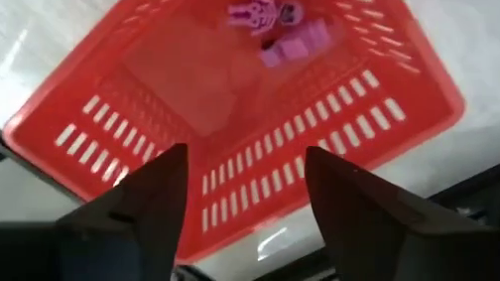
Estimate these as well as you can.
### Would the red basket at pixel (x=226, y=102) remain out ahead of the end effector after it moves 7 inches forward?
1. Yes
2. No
2.

